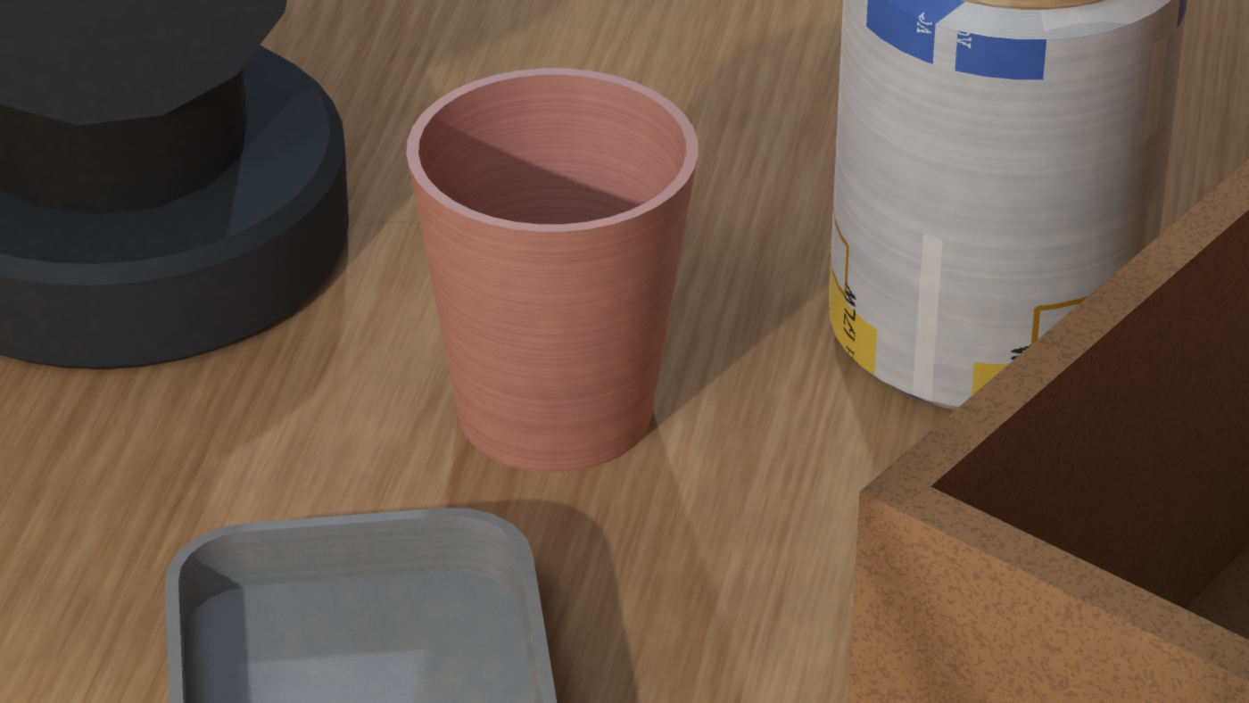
From where this photo was taken, how far away is the cup near (553, 291)? (in millimeters) Roughly is fine. Answer: 889 millimeters
How far off is the point at (456, 130) from whoever took this picture? (in millimeters) Roughly is fine. Answer: 925 millimeters
Any idea how far the cup near (553, 291) is from the point at (456, 130)? (in millimeters) Roughly is fine. Answer: 61 millimeters
The point at (873, 492) and the point at (1206, 486): which is further from the camera? Answer: the point at (1206, 486)
